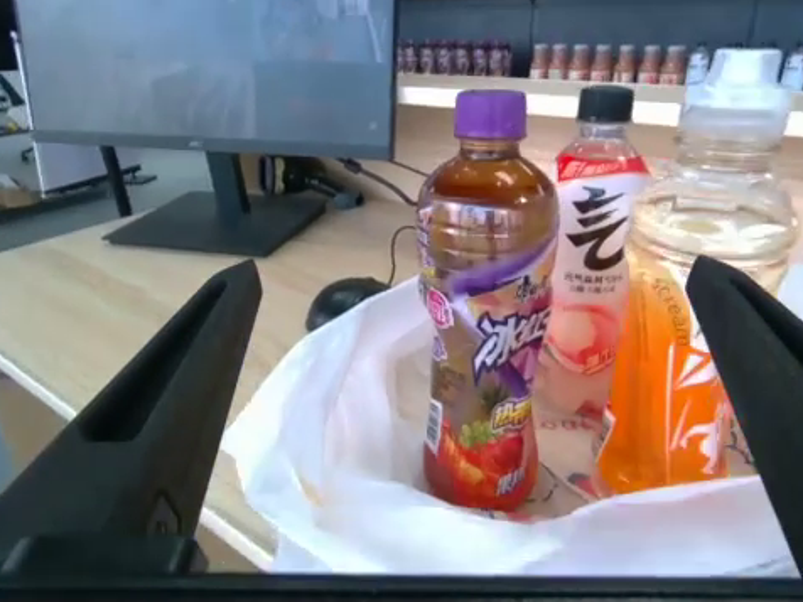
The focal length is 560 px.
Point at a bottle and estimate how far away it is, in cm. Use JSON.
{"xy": [486, 203], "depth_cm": 22.5}
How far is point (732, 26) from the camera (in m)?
1.84
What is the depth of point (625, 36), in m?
2.01
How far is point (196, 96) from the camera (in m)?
0.65
